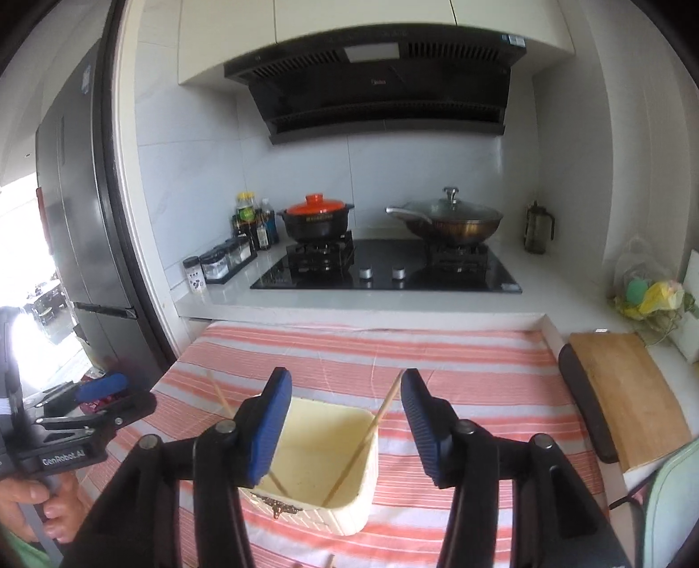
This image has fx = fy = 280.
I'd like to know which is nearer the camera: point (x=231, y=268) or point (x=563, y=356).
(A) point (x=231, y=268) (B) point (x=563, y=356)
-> B
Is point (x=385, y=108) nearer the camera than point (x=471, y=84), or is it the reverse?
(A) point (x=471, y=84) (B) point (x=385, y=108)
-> A
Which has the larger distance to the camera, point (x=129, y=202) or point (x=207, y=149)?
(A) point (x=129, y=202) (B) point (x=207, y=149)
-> B
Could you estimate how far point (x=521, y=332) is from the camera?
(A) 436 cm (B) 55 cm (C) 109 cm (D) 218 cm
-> B
